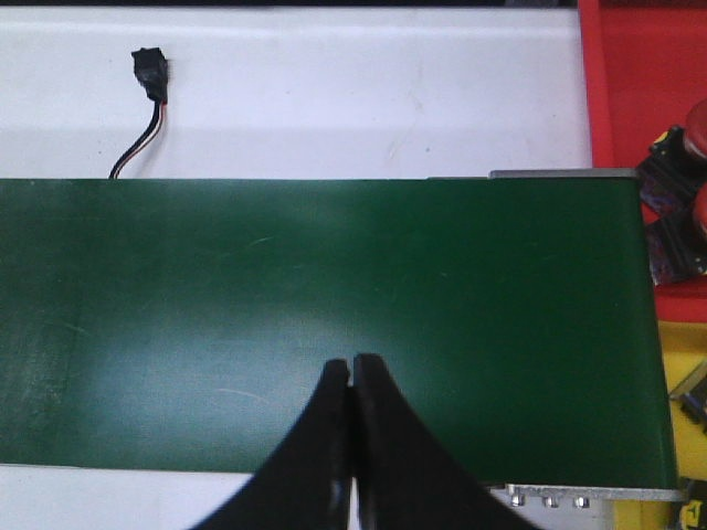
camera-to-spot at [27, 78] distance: 409 millimeters
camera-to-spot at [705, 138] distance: 278 millimeters
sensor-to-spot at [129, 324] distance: 272 millimeters
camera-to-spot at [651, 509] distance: 293 millimeters
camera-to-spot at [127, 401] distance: 261 millimeters
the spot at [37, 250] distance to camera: 287 millimeters
